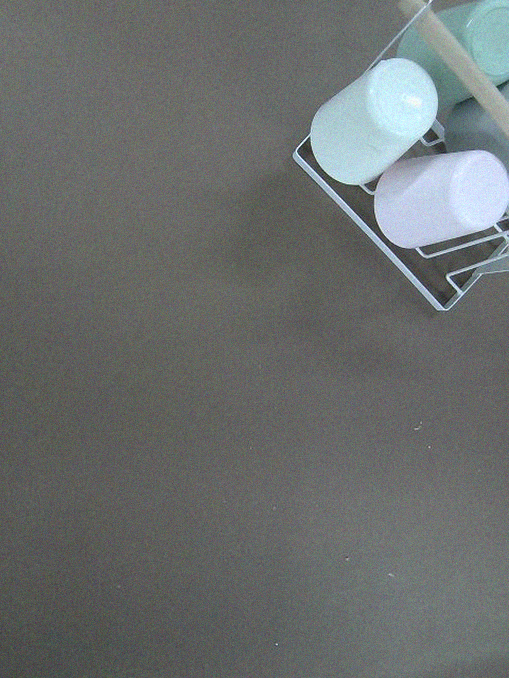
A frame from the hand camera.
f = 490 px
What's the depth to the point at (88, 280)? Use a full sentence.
The point at (88, 280) is at a depth of 47.2 cm.

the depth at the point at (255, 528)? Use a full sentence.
From the lens, the point at (255, 528) is about 51.3 cm away.

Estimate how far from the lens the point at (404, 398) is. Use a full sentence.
The photo places the point at (404, 398) at a depth of 53.1 cm.

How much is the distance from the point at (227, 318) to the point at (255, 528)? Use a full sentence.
The point at (227, 318) and the point at (255, 528) sit about 22.0 cm from each other.

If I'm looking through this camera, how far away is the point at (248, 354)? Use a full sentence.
The z-distance from the camera to the point at (248, 354) is 50.1 cm.

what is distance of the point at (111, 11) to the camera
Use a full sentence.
Measured from the camera, the point at (111, 11) is 46.0 cm away.

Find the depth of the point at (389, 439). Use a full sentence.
The range from the camera to the point at (389, 439) is 53.1 cm.

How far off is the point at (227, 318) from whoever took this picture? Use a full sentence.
The point at (227, 318) lies at roughly 49.5 cm from the camera.

